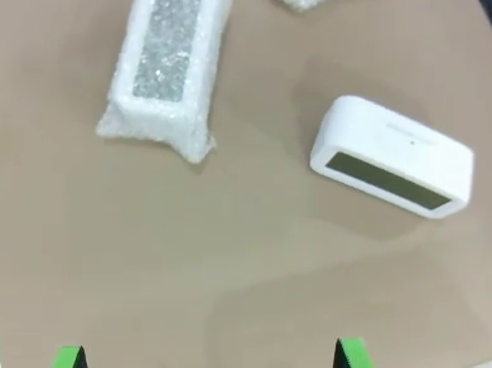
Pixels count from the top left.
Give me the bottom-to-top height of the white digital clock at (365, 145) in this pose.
I'd say 72 millimetres.
